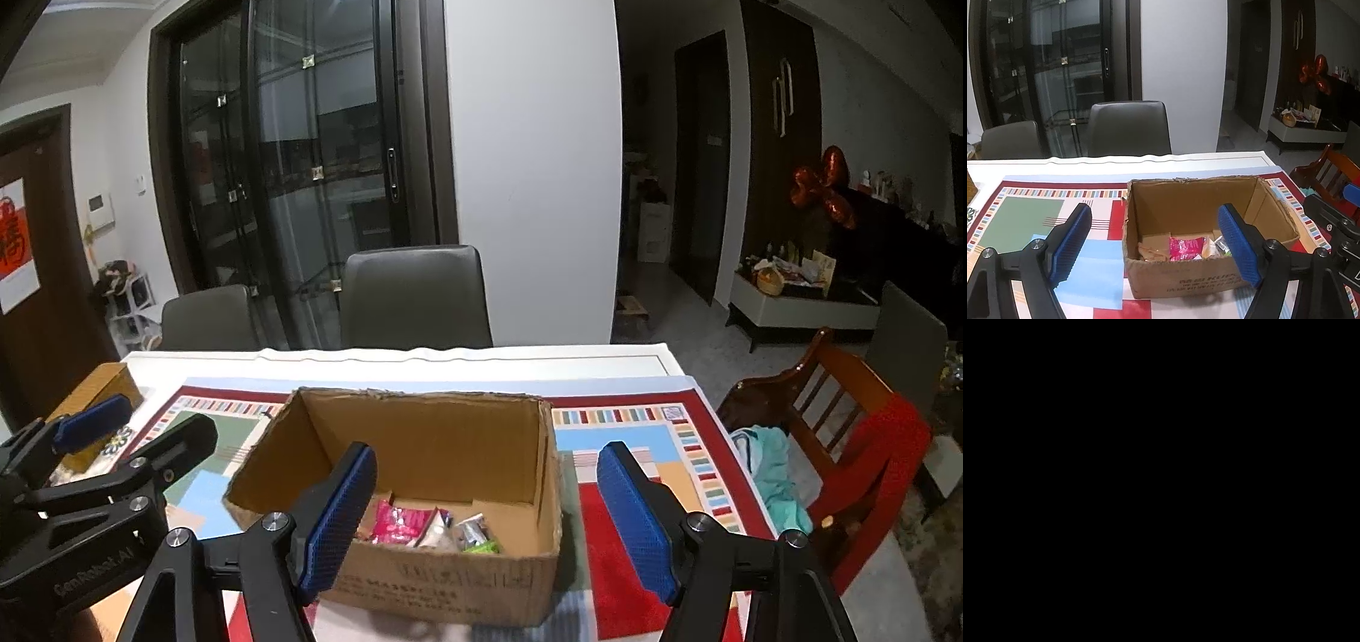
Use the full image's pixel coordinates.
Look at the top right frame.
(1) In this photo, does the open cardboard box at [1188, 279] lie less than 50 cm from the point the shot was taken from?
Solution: yes
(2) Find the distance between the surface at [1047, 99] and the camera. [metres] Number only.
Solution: 1.287
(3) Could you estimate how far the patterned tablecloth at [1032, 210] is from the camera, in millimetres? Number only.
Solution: 402
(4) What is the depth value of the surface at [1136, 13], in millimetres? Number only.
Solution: 951
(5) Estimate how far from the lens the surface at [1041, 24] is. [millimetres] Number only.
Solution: 954
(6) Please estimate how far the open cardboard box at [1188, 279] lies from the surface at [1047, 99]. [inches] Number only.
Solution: 62.2
